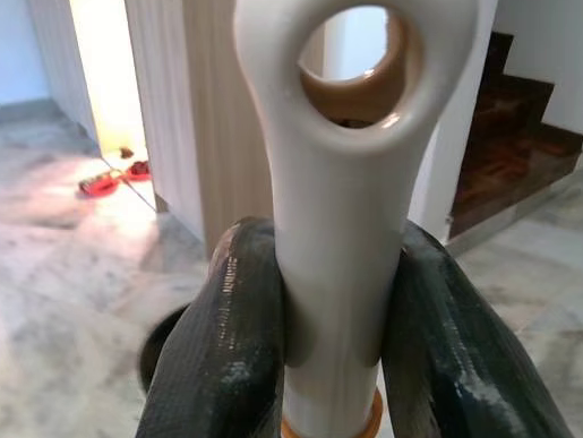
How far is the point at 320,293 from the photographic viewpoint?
0.075 m

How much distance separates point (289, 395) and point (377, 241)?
0.148 feet

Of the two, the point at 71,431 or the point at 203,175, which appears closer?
the point at 71,431

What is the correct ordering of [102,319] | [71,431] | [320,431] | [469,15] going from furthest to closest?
[102,319]
[71,431]
[320,431]
[469,15]

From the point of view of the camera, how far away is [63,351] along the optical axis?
3.459ft

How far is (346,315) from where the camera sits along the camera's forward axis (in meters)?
0.076

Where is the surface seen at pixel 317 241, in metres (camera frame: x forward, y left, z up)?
(0.068, -0.004, -0.003)

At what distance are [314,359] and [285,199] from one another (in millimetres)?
33

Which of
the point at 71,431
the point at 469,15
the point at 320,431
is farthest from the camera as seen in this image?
the point at 71,431

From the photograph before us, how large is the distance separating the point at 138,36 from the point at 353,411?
1.344 m

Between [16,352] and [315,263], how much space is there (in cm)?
119.8

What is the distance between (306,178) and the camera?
0.204 ft

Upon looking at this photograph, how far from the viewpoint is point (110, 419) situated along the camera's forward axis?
35.99 inches

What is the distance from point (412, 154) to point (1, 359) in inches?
47.96

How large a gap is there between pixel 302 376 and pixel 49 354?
44.77 inches

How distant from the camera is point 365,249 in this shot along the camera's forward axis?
0.069 m

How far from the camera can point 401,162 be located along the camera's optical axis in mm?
61

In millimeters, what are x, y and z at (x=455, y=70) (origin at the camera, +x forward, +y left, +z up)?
(61, -22, 20)

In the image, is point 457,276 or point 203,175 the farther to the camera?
point 203,175

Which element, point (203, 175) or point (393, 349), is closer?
point (393, 349)

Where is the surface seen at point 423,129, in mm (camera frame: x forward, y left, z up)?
(61, -18, 12)

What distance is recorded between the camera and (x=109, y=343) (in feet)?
3.523

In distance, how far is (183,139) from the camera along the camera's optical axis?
47.74 inches
